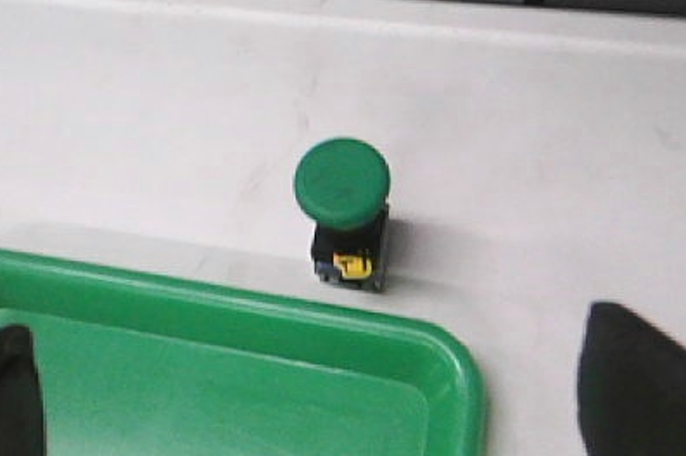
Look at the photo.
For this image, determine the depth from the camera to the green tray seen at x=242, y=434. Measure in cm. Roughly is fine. It's 36 cm away.
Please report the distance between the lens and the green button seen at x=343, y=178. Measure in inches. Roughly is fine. Close to 13 in.
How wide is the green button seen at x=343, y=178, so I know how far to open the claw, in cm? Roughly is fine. I'd estimate 4 cm.
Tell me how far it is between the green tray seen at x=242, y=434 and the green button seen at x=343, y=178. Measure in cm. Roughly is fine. It comes to 12 cm.
